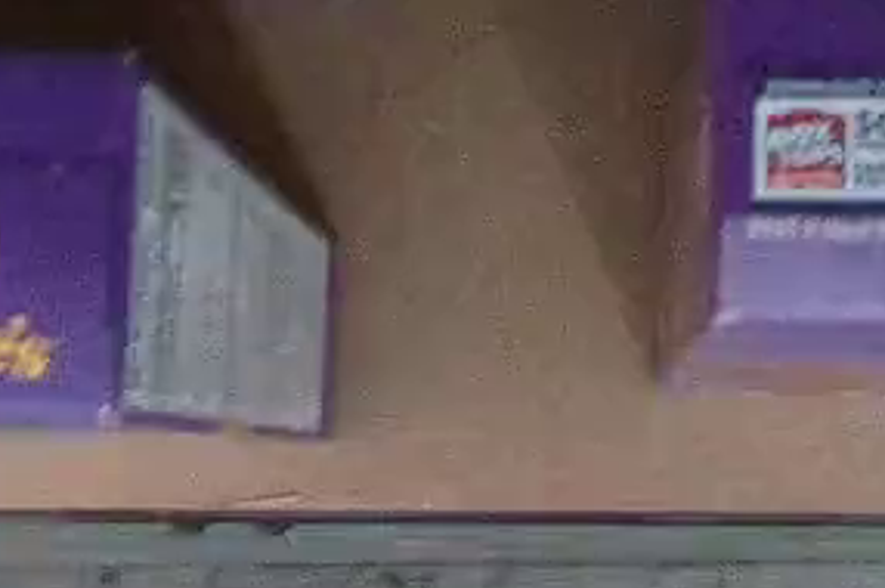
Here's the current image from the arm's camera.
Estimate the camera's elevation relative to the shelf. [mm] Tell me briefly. It's 430 millimeters up.
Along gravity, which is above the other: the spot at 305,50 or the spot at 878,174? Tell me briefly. The spot at 878,174 is higher.
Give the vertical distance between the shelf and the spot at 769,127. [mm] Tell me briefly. It's 205 millimeters up.
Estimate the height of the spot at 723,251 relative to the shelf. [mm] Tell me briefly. Its height is 203 millimeters.
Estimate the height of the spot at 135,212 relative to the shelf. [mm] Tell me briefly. Its height is 198 millimeters.
